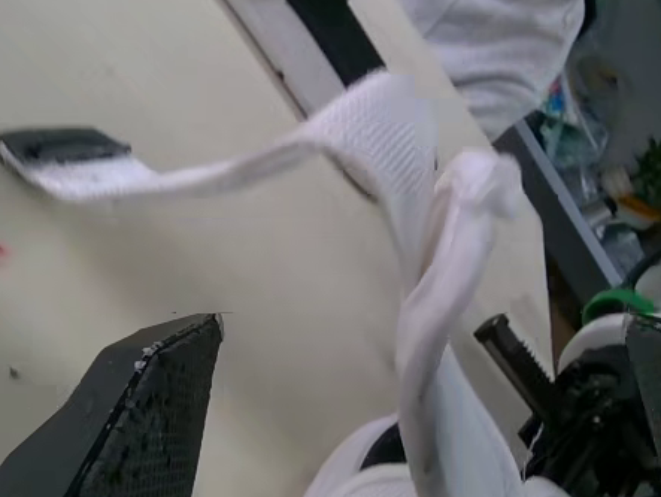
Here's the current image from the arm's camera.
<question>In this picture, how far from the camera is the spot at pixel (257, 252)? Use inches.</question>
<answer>8.0 in.</answer>
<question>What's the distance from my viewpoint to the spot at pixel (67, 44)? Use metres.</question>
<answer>0.185 m.</answer>
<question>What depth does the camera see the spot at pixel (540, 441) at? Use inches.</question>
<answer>8.1 in.</answer>
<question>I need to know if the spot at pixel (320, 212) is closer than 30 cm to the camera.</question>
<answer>Yes.</answer>
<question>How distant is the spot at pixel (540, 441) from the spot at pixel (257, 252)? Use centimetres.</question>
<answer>12.2 cm.</answer>
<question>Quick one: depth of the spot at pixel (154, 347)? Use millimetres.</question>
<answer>77 mm.</answer>
